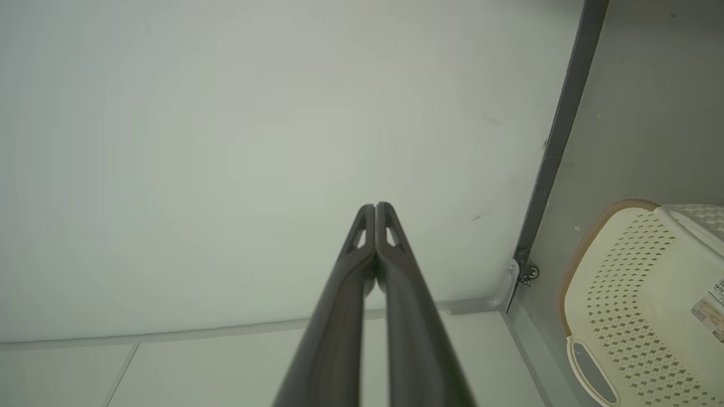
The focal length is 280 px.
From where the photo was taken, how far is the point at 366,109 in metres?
0.524

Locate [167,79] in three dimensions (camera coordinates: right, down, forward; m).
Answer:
(-0.317, -0.236, 0.445)

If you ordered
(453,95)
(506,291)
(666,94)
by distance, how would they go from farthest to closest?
(506,291) → (453,95) → (666,94)

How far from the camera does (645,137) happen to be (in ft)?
1.357

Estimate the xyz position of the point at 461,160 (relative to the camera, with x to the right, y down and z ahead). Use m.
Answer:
(0.202, -0.133, 0.579)

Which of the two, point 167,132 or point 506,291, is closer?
point 167,132

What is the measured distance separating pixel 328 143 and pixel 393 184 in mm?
155

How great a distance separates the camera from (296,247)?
2.017 ft

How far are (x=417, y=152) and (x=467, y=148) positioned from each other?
0.104 metres

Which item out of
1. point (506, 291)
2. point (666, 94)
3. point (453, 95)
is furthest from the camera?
point (506, 291)

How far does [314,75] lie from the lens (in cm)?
49.3

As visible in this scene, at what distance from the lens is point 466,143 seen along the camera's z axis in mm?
567

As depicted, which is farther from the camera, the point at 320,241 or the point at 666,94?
the point at 320,241

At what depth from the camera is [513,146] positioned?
0.578m

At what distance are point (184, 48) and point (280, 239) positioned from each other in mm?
369

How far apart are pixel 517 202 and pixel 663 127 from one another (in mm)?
274

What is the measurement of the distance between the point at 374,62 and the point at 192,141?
351 millimetres

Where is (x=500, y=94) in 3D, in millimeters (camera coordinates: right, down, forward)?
(264, -253, 536)

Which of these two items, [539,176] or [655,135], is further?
[539,176]

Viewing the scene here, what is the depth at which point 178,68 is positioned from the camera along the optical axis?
0.444 m

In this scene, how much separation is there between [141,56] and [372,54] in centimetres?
37.0

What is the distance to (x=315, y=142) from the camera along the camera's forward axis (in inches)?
21.11

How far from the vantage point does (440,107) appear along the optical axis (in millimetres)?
535
